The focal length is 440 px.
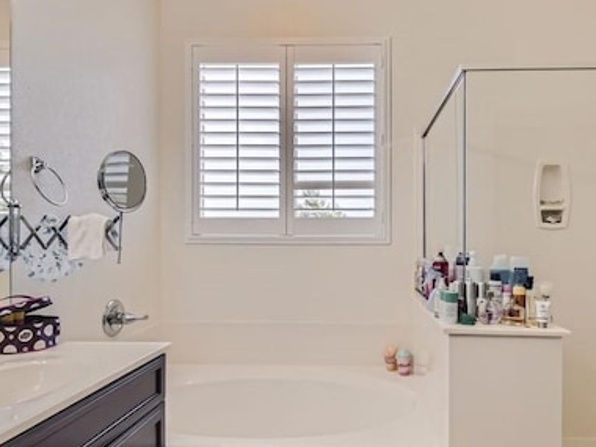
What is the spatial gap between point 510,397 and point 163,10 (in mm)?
2608

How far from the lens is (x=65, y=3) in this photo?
1871 millimetres

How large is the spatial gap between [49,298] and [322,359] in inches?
53.8

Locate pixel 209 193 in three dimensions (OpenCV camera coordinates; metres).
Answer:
(-0.48, -0.16, 2.57)

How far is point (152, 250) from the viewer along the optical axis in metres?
2.52

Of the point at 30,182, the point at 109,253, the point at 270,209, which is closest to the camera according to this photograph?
the point at 30,182

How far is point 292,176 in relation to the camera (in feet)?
8.19

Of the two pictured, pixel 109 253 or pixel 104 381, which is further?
pixel 109 253

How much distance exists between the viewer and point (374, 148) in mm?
2434

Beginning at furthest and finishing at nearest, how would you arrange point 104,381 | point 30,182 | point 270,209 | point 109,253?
point 270,209
point 109,253
point 30,182
point 104,381

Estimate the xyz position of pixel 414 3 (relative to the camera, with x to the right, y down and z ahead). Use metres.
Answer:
(0.66, -1.22, 2.42)

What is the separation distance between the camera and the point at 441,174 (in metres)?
2.08

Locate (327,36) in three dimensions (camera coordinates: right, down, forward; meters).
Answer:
(0.18, -1.04, 2.49)

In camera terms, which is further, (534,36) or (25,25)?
(534,36)

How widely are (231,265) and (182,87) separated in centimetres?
105

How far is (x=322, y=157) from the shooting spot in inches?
97.5

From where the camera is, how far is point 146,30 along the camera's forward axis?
249 cm

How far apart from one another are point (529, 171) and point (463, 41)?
81cm

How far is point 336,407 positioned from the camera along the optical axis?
2.21m

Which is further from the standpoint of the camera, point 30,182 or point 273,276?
point 273,276

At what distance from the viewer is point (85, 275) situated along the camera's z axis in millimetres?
1975

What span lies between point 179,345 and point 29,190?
1.22 metres

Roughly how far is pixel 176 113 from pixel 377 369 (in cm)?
182
